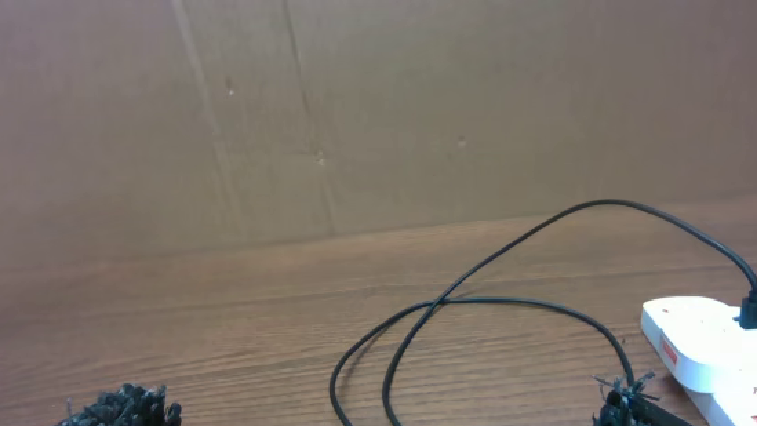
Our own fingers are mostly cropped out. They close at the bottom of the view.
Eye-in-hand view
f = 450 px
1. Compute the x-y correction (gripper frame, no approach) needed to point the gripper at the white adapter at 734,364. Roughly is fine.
21 cm right / 10 cm down
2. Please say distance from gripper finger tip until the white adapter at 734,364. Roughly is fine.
~27 cm
